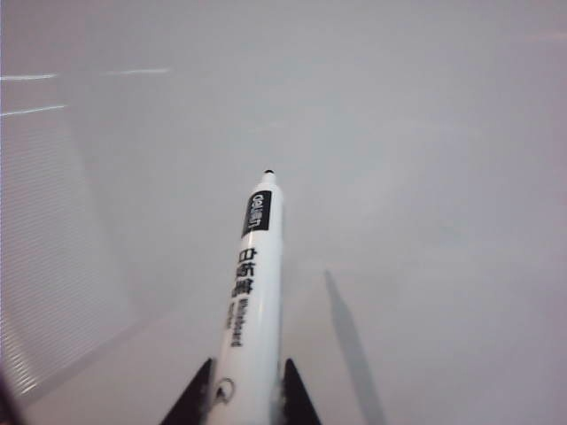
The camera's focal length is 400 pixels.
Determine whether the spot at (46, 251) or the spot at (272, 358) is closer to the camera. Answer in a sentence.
Out of the spot at (46, 251) and the spot at (272, 358), closest to the camera is the spot at (272, 358).

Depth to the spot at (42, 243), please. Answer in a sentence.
The spot at (42, 243) appears at a camera distance of 474 millimetres.

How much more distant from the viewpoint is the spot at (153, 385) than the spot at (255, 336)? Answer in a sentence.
In this image, the spot at (153, 385) is behind the spot at (255, 336) by roughly 354 millimetres.

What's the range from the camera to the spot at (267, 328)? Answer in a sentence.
The distance from the camera to the spot at (267, 328) is 103 millimetres.

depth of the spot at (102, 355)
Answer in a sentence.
The distance between the lens and the spot at (102, 355) is 482 millimetres.

